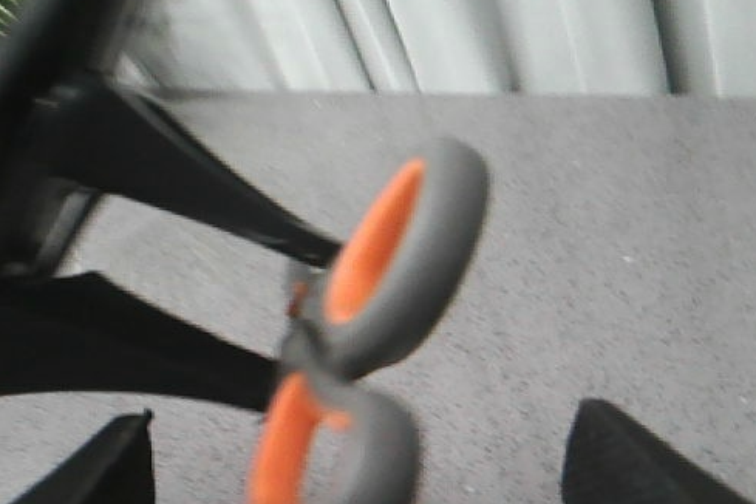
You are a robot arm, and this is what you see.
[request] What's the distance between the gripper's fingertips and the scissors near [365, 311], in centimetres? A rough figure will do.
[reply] 3 cm from the fingertips.
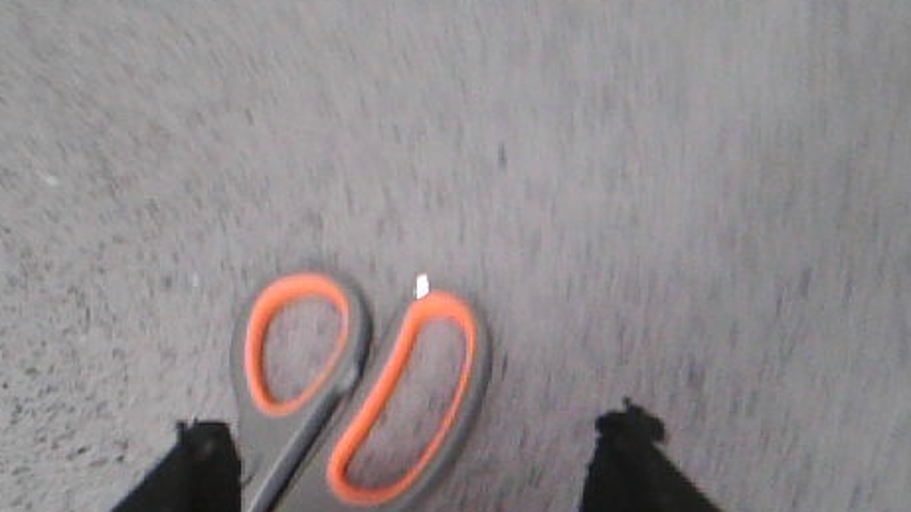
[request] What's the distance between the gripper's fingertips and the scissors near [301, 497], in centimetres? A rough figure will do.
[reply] 16 cm from the fingertips.
